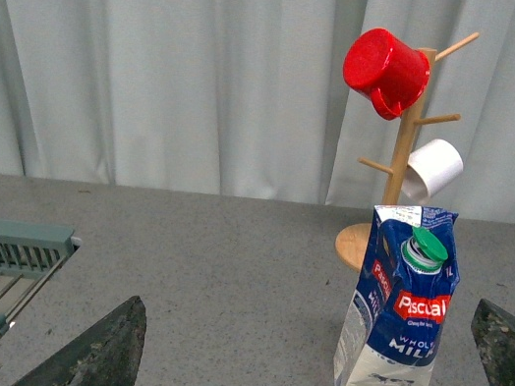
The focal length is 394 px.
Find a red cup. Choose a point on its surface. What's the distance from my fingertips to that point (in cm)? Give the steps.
Where the fingertips would meet: at (310, 310), depth ≈ 10.2 cm
Red cup: at (385, 73), depth ≈ 39.8 cm
Ahead = object depth - fingertip depth = 39.8 - 10.2 = 29.6 cm
Right of the fingertips ≈ 10.7 cm
Down from the fingertips ≈ -18.8 cm
Straight-line distance = √(ahead² + right² + down²) = √(29.6² + 10.7² + (-18.8)²) = 36.7 cm
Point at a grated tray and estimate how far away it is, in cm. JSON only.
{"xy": [5, 264], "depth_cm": 61.2}
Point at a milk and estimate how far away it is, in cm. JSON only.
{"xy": [398, 323], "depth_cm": 28.3}
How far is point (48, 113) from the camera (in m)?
0.670
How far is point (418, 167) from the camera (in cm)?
51.1
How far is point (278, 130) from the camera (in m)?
0.654
